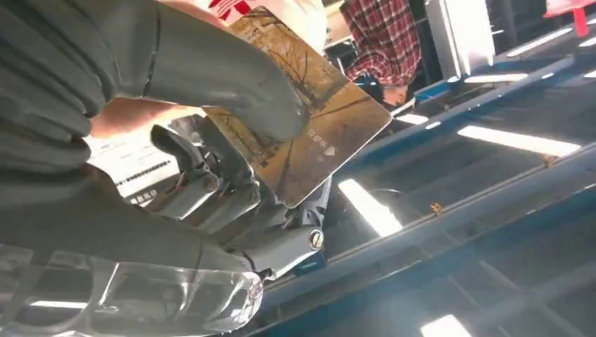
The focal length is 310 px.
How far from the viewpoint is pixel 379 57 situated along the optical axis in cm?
201.9

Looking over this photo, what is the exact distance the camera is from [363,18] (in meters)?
1.944

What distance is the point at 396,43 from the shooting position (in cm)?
195.8
